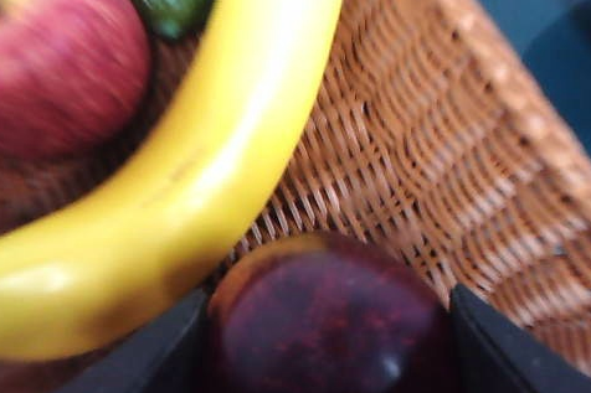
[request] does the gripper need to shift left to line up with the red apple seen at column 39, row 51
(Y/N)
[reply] Y.
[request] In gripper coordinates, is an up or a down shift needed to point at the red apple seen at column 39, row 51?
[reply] up
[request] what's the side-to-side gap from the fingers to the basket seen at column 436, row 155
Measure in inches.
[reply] 1.4 right
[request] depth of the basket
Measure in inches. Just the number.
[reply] 7.8
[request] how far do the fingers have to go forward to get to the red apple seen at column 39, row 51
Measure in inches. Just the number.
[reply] 2.0
